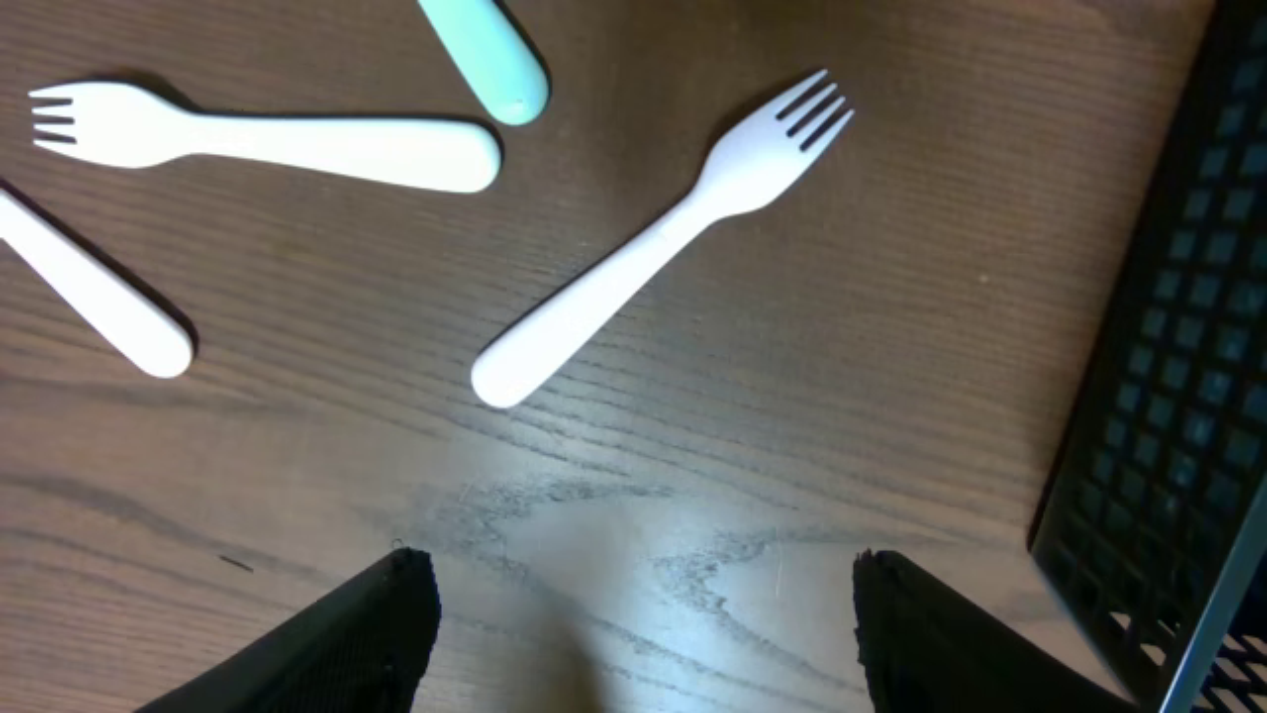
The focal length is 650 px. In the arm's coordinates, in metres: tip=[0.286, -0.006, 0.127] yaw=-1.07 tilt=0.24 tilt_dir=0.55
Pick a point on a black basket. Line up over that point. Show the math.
Black basket: at (1151, 525)
Where the gripper would land: (641, 368)
Gap right in the image ≈ 0.148 m
Gap up in the image ≈ -0.031 m
Image right, in the arm's axes = (cos(yaw), sin(yaw)) = (cos(-1.07), sin(-1.07)) = (0.480, -0.877)
Image up, in the arm's axes = (-sin(yaw), cos(yaw)) = (0.877, 0.480)
Move = gap right × image right + gap up × image up = 0.148 × (0.480, -0.877) + (-0.031) × (0.877, 0.480) = (0.044, -0.145) m
Goal = tip + move = (0.286, -0.006) + (0.044, -0.145) = (0.330, -0.151) m
Distance to move = √(0.044² + (-0.145)²) = 0.152 m
Already lined up (within 0.02 m)? 0.152 ≥ 0.02, so no
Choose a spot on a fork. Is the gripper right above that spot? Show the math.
Fork: at (777, 141)
Where the gripper would land: (641, 368)
Gap right in the image ≈ 0.042 m
Gap up in the image ≈ 0.077 m
Image right, in the arm's axes = (cos(yaw), sin(yaw)) = (cos(-1.07), sin(-1.07)) = (0.480, -0.877)
Image up, in the arm's axes = (-sin(yaw), cos(yaw)) = (0.877, 0.480)
Move = gap right × image right + gap up × image up = 0.042 × (0.480, -0.877) + 0.077 × (0.877, 0.480) = (0.088, 0.000) m
Goal = tip + move = (0.286, -0.006) + (0.088, 0.000) = (0.374, -0.006) m
Distance to move = √(0.088² + 0.000²) = 0.088 m
Lined up (within 0.02 m)? 0.088 ≥ 0.02, so no
